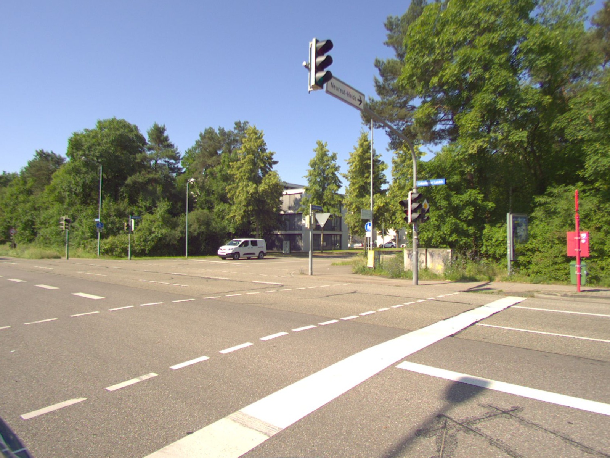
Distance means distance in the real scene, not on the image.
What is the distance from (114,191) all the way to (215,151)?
534 inches

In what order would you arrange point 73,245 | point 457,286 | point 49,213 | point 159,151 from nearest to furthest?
1. point 457,286
2. point 73,245
3. point 49,213
4. point 159,151

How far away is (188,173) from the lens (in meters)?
56.6

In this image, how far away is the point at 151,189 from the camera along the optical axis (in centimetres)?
4232

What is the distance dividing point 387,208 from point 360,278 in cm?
1312

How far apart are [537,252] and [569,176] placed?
1088 centimetres

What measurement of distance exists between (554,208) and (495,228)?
8.41 feet

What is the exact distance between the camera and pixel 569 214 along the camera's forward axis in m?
16.1

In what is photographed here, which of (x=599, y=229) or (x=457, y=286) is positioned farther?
(x=599, y=229)

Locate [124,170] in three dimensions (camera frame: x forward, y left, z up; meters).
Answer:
(42.48, 20.51, 6.53)

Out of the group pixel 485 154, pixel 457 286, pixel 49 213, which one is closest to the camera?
pixel 457 286

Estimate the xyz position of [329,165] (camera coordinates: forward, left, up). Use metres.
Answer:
(47.31, -2.99, 7.61)

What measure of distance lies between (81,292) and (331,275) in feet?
39.4

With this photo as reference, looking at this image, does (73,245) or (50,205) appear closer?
(73,245)

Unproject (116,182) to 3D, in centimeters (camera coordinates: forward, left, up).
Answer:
(4340, 2193, 528)

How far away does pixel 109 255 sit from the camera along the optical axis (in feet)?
112

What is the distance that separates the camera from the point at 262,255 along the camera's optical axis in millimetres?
34021

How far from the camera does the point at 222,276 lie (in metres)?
17.7

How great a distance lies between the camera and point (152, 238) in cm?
3625

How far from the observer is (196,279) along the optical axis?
15691 millimetres

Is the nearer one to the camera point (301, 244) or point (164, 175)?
point (164, 175)

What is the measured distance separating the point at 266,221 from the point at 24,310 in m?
33.5

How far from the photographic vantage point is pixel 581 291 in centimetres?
1140
